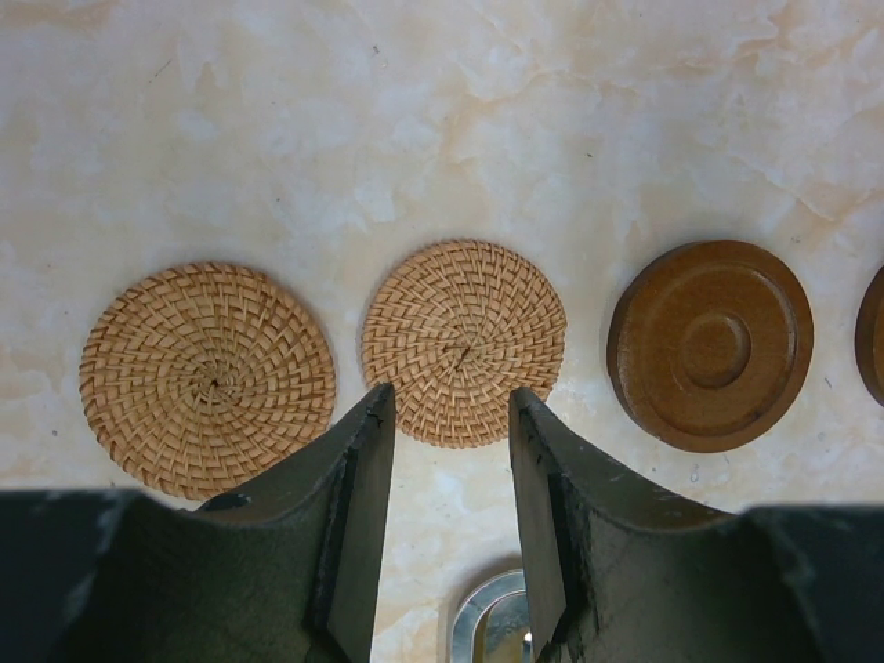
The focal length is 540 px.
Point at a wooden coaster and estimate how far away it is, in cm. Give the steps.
Position in the image: (710, 341)
Opposite edges: (635, 420), (787, 268)
Size in the image = √((787 - 635)² + (420 - 268)²) = 215 px
True size ≈ 10.9 cm
Distance from the camera = focal length × true size / size in the image = 540 × 10.9 / 215 = 27.4 cm
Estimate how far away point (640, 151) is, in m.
0.261
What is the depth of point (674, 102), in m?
0.260
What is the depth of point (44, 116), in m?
0.219
